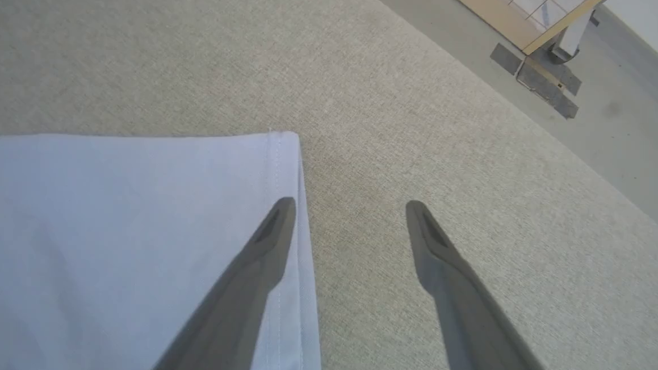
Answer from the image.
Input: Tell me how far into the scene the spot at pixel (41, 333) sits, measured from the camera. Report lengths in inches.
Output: 5.8
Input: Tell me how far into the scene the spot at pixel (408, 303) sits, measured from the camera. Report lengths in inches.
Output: 6.7
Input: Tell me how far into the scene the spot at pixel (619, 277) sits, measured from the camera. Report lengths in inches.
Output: 7.7
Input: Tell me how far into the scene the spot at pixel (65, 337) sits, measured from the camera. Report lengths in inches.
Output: 5.9
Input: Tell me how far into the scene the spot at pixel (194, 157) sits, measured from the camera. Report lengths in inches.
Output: 6.6
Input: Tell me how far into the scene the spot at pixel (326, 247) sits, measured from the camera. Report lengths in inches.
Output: 6.7
